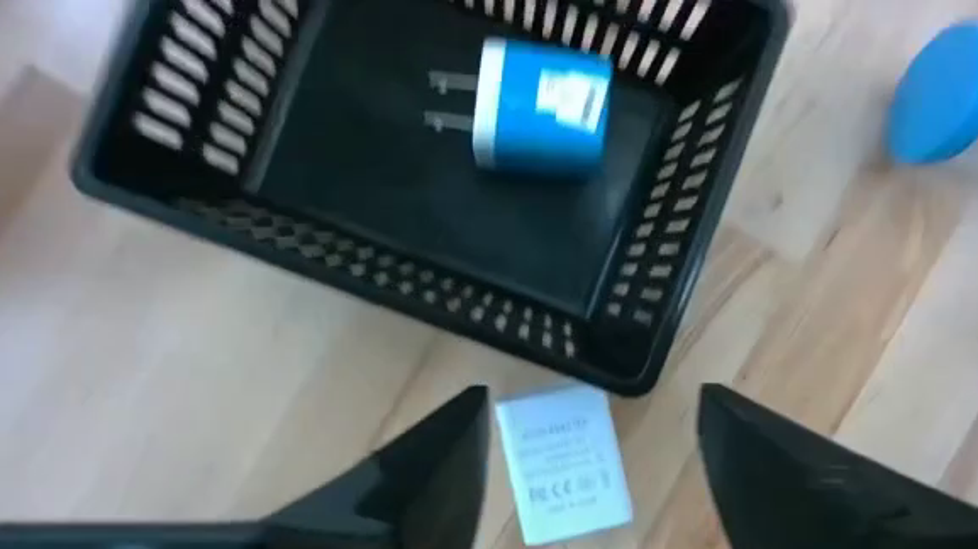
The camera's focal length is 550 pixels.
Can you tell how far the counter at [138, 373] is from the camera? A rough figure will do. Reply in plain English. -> The depth is 7 in.
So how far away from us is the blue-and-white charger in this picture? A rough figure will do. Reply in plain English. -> Close to 6 in.
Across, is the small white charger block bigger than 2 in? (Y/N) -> N
